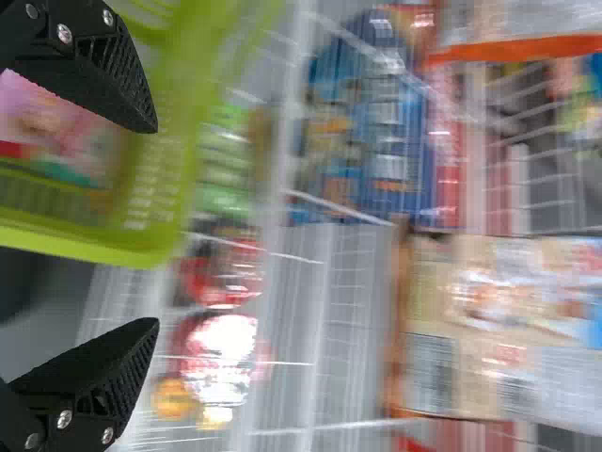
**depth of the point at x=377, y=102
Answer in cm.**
Depth: 43 cm.

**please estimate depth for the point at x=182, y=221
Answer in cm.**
Estimated at 32 cm.

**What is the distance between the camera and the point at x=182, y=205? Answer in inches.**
The camera is 13 in from the point at x=182, y=205.

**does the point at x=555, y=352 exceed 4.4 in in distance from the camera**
Yes

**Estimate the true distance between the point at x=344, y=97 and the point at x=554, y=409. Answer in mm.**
Estimated: 369 mm.

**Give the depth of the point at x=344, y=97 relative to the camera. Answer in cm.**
Estimated at 45 cm.

